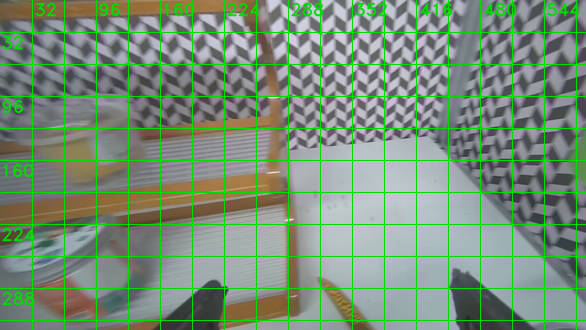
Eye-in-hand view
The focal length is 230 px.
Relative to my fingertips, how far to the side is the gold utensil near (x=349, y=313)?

right: 3 centimetres

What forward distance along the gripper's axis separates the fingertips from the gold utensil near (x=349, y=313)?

around 11 centimetres

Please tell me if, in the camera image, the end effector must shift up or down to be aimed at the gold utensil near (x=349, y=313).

down

